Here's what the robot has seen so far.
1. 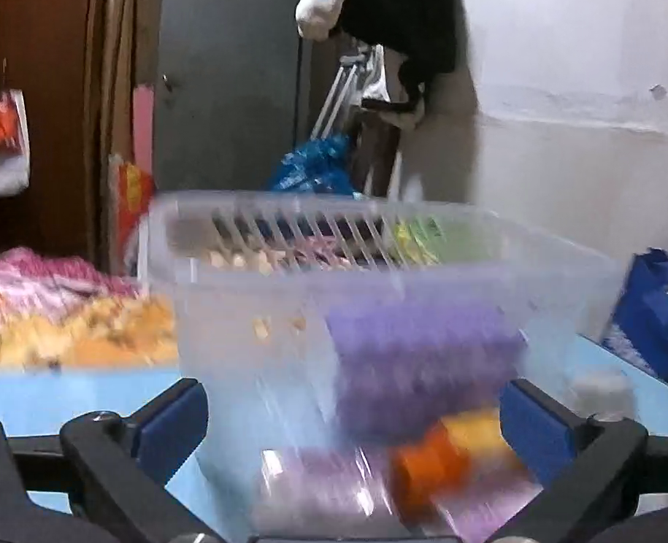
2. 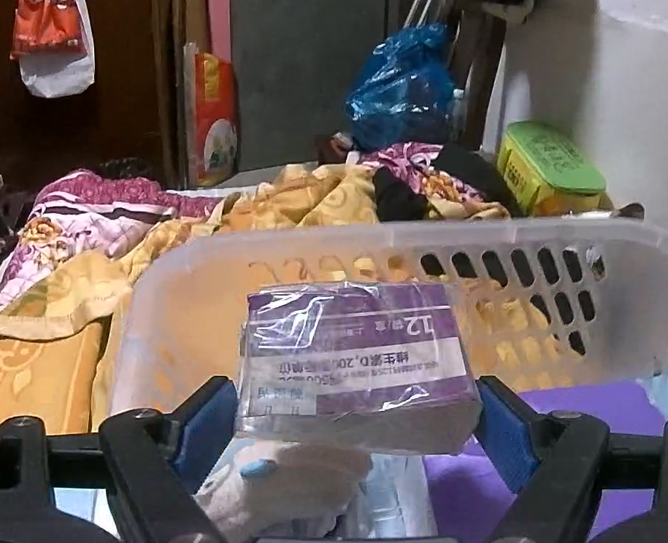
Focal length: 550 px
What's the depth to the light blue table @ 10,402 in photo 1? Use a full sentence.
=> From where the picture was taken, the light blue table @ 10,402 in photo 1 is about 0.32 m away.
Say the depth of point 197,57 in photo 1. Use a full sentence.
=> Along the camera's viewing axis, point 197,57 in photo 1 is 2.52 m out.
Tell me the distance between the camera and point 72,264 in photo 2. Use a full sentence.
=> The camera is separated from point 72,264 in photo 2 by 0.87 m.
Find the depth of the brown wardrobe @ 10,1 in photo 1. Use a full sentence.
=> Judging by eye, the brown wardrobe @ 10,1 in photo 1 is 1.84 m from the camera.
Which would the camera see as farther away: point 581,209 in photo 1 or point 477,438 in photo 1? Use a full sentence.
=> Given point 581,209 in photo 1 and point 477,438 in photo 1, the farther one from the lens is point 581,209 in photo 1.
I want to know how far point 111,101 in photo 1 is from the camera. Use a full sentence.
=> The depth at point 111,101 in photo 1 is 2.42 m.
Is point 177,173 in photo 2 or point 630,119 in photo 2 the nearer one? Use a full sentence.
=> Out of point 177,173 in photo 2 and point 630,119 in photo 2, closest to the camera is point 630,119 in photo 2.
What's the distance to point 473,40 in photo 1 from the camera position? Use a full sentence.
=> Seen from the camera, point 473,40 in photo 1 lies at a depth of 1.36 m.
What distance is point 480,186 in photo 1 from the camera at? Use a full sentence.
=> Point 480,186 in photo 1 has a depth from the camera of 1.39 m.
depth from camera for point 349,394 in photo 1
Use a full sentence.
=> Point 349,394 in photo 1 lies at roughly 0.28 m from the camera.
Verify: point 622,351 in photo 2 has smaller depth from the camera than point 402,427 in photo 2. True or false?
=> False.
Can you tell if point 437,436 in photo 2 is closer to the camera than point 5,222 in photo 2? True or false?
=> True.
